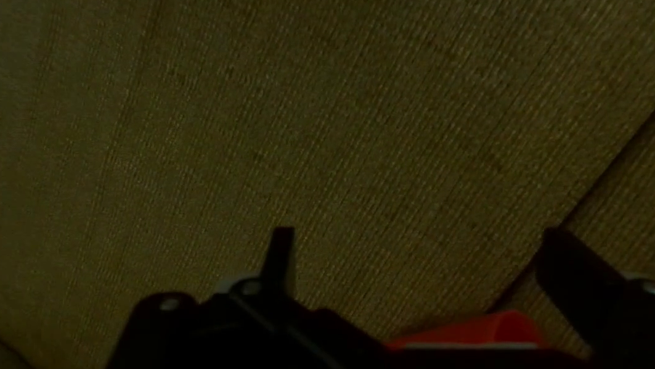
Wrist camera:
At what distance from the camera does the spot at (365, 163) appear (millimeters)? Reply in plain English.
Along the camera's viewing axis, the spot at (365, 163) is 274 mm out.
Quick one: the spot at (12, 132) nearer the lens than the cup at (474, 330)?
No.
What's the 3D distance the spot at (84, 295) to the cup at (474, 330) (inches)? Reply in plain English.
From the spot at (84, 295) to the cup at (474, 330) it is 13.1 in.
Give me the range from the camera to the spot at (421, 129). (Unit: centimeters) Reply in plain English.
The z-distance from the camera to the spot at (421, 129) is 25.8 cm.
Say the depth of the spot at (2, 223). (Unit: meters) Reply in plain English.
The z-distance from the camera to the spot at (2, 223) is 0.436 m.
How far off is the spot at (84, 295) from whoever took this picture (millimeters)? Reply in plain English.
The spot at (84, 295) is at a depth of 394 mm.
